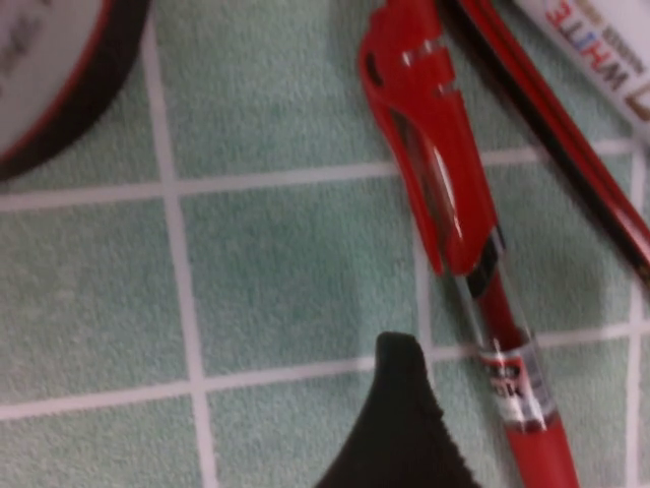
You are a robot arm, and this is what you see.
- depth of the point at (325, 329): 12.4 cm.
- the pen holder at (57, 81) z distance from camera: 8.3 cm.
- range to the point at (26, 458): 11.9 cm.
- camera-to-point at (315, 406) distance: 12.7 cm.
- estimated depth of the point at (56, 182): 11.1 cm.
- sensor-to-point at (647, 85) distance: 10.8 cm.
